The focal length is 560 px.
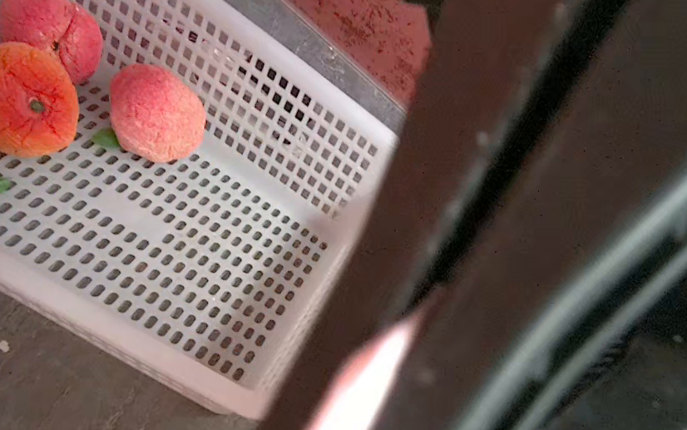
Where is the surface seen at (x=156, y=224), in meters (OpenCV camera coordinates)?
(-0.135, 0.012, 0.478)

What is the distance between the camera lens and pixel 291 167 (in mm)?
529

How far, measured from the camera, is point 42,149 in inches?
17.83

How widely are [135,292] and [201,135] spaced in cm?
13.3

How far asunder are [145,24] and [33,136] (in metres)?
0.129

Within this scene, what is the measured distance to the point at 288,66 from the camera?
1.606ft

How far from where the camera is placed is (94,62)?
509 mm

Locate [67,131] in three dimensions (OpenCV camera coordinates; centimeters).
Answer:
(-18.0, -4.7, 45.7)

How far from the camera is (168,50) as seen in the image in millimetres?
520

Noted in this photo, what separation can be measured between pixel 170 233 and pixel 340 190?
0.138m

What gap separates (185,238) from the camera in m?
0.478

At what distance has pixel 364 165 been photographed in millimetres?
500

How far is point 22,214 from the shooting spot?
447mm

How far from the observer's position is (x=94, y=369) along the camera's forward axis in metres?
0.400

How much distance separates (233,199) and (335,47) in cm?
29.0

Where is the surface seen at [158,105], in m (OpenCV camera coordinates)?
(-0.125, -0.069, 0.469)

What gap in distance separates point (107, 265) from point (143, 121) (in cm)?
10.1
